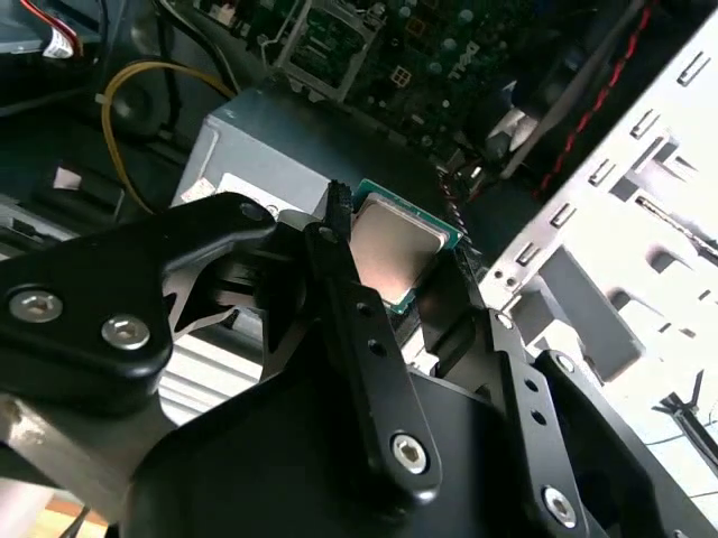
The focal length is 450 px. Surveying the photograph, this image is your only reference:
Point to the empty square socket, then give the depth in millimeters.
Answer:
[327, 38], 292 millimeters

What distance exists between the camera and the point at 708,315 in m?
0.421

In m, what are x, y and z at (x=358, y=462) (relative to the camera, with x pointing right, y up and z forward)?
(0.000, -0.028, 0.064)

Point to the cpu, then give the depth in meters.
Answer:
(393, 250), 0.148 meters

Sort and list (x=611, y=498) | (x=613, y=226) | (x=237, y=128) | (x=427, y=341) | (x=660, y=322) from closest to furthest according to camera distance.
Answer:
(x=611, y=498), (x=427, y=341), (x=237, y=128), (x=613, y=226), (x=660, y=322)

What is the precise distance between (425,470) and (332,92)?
0.865ft

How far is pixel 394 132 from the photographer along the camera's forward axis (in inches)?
12.99

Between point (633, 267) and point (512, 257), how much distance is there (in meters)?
0.258

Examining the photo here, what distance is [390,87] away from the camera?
306 mm

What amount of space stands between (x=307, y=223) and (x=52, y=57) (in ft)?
0.736

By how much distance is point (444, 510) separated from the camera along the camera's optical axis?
6.6 cm

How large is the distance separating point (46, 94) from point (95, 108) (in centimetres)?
5.4

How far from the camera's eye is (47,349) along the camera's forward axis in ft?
0.198

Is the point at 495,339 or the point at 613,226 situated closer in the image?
the point at 495,339

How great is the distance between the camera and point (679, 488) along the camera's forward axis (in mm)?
88

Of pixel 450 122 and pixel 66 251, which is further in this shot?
pixel 450 122

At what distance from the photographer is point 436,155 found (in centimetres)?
33.1

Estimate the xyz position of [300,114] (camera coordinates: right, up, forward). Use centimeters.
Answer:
(-3.3, 8.6, 25.3)

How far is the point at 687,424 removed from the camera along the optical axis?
3.830 ft
